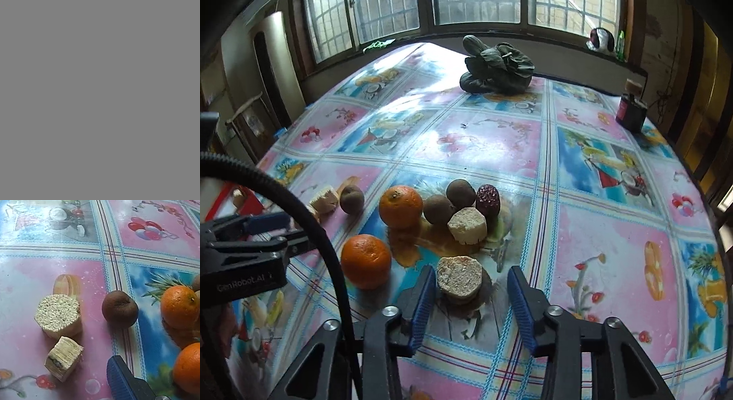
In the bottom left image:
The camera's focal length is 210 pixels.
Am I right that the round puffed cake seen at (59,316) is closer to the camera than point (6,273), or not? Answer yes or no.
Yes
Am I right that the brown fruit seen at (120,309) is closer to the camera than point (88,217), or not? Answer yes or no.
Yes
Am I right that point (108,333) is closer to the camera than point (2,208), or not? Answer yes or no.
Yes
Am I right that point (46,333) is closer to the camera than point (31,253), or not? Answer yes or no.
Yes
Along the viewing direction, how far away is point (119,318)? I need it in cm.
13.4
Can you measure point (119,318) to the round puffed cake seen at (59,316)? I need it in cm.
3.9
